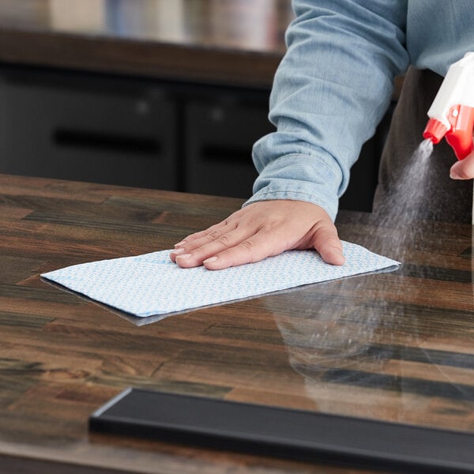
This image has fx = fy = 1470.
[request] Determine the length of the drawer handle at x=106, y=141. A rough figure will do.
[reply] It's about 0.2 m long.
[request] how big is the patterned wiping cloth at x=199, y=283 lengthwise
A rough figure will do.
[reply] Probably 0.4 m.
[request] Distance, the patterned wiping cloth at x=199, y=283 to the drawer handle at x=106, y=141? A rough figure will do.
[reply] Just about 1.4 m.
